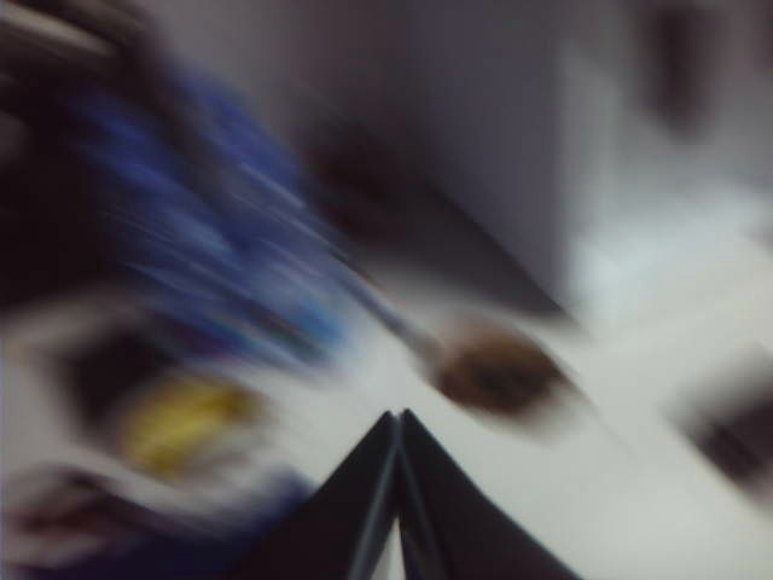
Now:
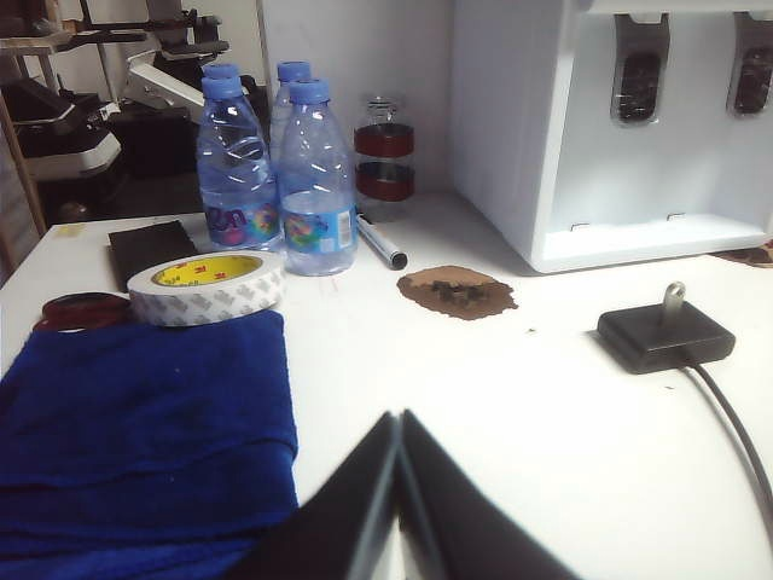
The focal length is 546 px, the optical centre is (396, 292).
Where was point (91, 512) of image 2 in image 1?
out of view
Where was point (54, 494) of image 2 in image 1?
out of view
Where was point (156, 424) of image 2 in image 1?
out of view
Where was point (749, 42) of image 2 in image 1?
out of view
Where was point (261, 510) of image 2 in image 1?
out of view
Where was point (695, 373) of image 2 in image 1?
out of view
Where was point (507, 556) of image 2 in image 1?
on the gripper
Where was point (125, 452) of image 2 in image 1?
out of view
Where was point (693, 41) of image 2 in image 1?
out of view
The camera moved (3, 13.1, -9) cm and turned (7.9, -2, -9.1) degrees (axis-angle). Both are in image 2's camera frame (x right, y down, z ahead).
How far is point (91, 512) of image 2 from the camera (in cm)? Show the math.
In image 1: out of view, so can't triangulate
Depth by eye: about 24.7 cm
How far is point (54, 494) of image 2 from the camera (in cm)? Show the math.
In image 1: out of view, so can't triangulate
Depth by eye: about 25.4 cm
